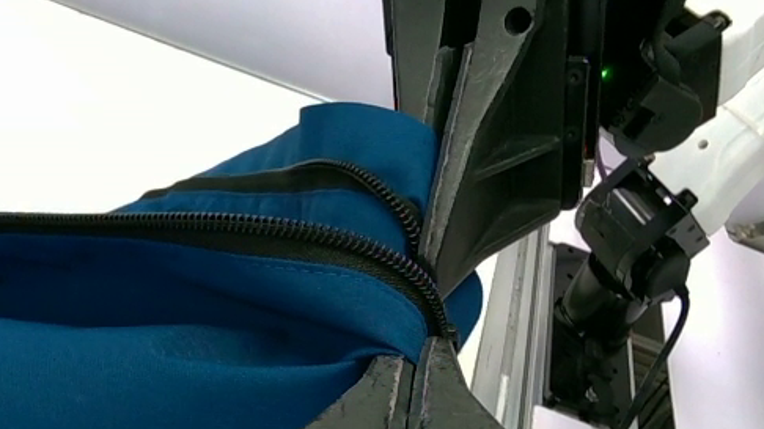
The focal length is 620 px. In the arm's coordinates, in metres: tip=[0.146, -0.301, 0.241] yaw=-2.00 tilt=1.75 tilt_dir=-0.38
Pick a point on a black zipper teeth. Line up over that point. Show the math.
Black zipper teeth: pixel (346, 238)
Going straight down, the gripper lands at: (422, 351)
Offset right in the image ≈ -0.023 m
Offset up in the image ≈ 0.009 m
Image right, in the arm's axes = (cos(yaw), sin(yaw)) = (cos(-2.00), sin(-2.00)) = (-0.416, -0.909)
Image up, in the arm's axes = (-sin(yaw), cos(yaw)) = (0.909, -0.416)
Move = offset right * image right + offset up * image up = -0.023 * (-0.416, -0.909) + 0.009 * (0.909, -0.416) = (0.018, 0.017) m
Goal = tip + move = (0.146, -0.301) + (0.018, 0.017) = (0.164, -0.284) m
Distance to move = sqrt(0.018^2 + 0.017^2) = 0.025 m
Lined up before the move (within 0.02 m)? 0.025 >= 0.02, so no
